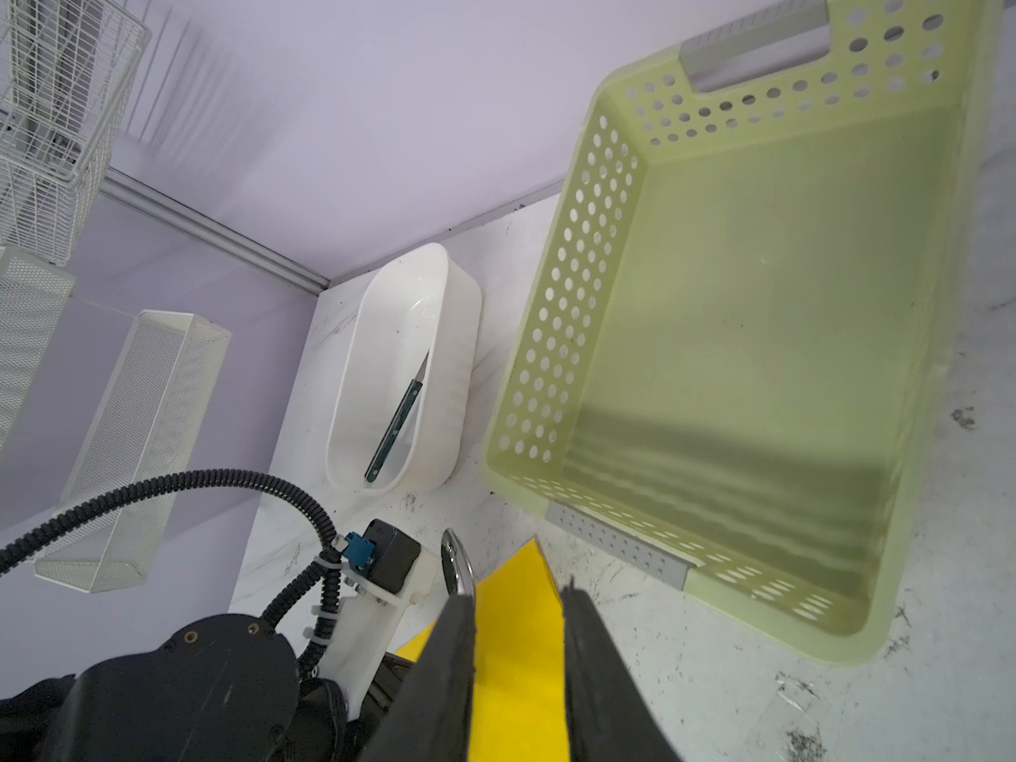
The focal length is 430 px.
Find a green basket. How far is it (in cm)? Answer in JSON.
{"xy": [720, 395], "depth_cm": 27.6}
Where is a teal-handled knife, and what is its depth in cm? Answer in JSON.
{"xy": [399, 419], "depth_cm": 47.1}
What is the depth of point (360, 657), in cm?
24.5
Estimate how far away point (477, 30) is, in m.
0.34
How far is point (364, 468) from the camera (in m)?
0.48
